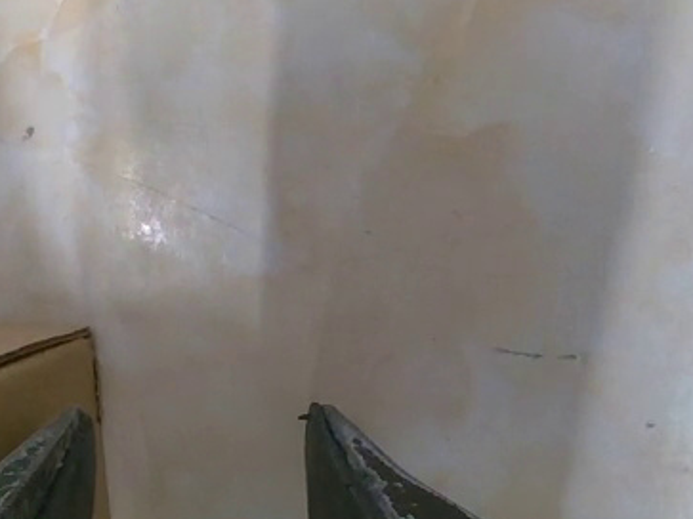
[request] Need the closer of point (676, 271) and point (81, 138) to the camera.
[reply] Point (676, 271) is nearer.
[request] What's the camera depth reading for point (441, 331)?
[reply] 142 millimetres.
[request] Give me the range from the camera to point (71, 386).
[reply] Depth: 152 millimetres.
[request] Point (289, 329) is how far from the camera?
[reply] 150 millimetres.
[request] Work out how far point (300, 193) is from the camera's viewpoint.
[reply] It's about 146 millimetres away.
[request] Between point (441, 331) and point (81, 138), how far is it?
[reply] I get 78 millimetres.
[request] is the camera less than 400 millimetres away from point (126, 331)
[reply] yes
